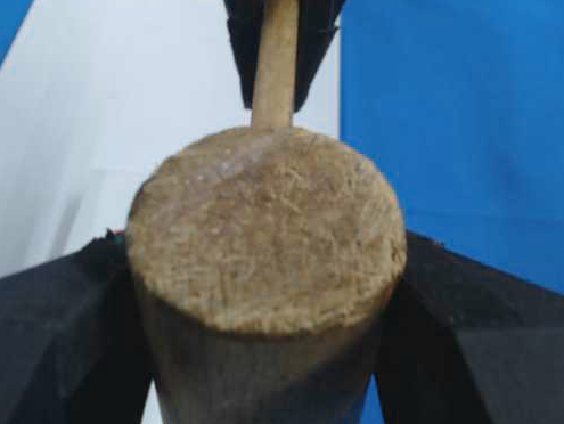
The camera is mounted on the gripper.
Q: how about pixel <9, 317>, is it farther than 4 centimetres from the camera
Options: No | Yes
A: Yes
